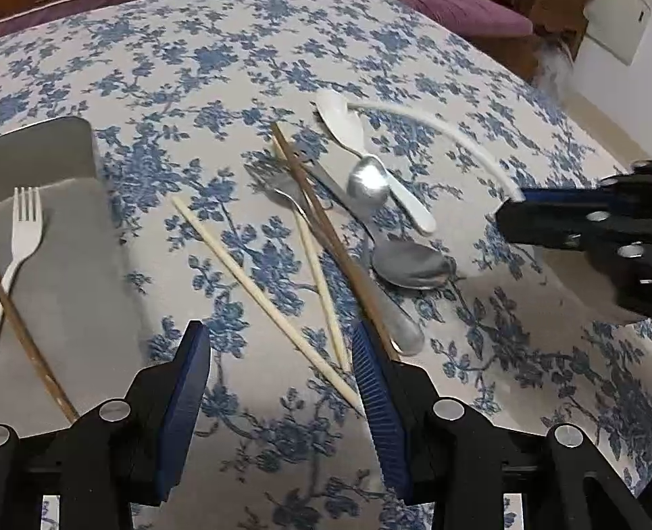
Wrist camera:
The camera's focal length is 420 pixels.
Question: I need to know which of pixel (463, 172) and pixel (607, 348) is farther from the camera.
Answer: That would be pixel (463, 172).

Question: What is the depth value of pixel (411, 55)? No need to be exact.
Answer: Roughly 454 millimeters.

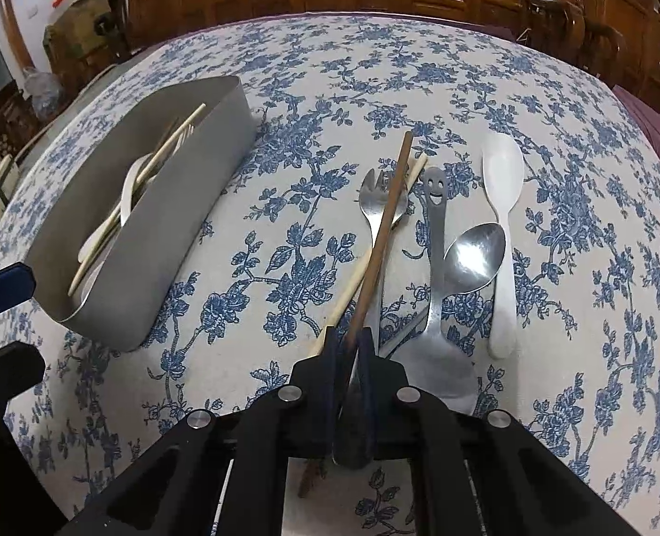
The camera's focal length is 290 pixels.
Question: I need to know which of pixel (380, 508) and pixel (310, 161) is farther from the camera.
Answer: That would be pixel (310, 161).

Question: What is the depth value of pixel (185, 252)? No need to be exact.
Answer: Roughly 170 millimeters.

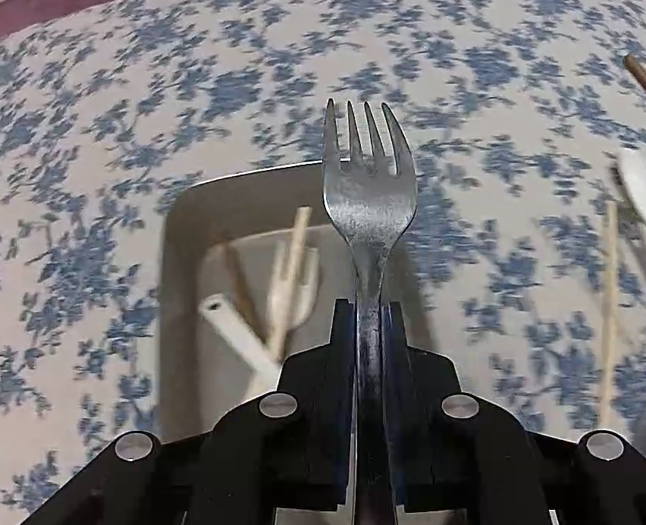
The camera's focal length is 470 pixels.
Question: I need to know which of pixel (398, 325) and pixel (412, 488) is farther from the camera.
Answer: That would be pixel (398, 325).

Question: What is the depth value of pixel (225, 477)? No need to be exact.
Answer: Roughly 69 millimeters.

